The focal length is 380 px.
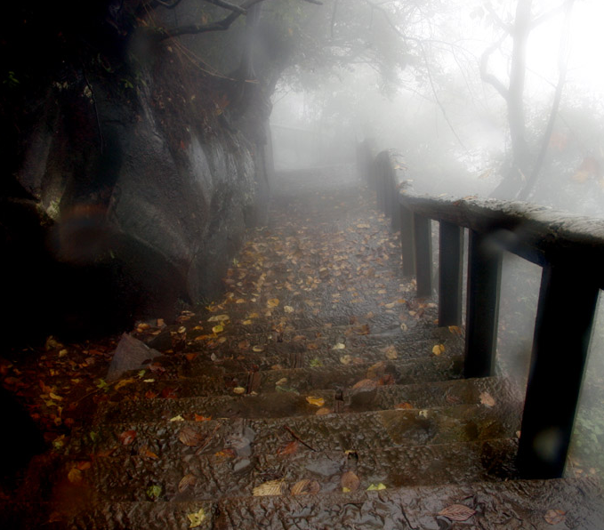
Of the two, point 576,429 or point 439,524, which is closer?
point 439,524

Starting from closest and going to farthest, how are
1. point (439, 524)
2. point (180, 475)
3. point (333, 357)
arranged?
point (439, 524) < point (180, 475) < point (333, 357)

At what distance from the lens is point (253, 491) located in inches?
59.2

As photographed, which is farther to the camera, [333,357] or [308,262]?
[308,262]

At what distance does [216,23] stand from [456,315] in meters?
3.67

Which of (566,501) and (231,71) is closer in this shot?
(566,501)

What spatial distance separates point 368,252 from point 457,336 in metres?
3.45

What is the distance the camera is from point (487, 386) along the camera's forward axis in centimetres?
210

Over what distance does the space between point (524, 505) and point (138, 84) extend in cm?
423

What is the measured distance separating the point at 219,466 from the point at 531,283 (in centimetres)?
991

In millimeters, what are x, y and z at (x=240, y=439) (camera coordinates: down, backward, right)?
(828, -1798, -290)

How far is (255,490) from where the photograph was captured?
1.50 m

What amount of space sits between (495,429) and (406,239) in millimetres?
3481

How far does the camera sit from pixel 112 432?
1896 mm

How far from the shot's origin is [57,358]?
10.5 ft

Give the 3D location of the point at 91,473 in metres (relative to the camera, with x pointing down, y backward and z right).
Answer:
(0.88, -1.60, -0.89)

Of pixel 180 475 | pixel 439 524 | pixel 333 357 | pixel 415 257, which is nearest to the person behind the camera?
pixel 439 524

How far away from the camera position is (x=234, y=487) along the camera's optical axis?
5.05 ft

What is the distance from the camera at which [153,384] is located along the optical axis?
8.65 ft

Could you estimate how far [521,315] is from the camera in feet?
28.6

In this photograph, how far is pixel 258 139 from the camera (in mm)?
9441

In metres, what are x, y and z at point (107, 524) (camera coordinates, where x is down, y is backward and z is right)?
(0.90, -1.32, -0.68)

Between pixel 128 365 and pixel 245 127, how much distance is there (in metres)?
6.59
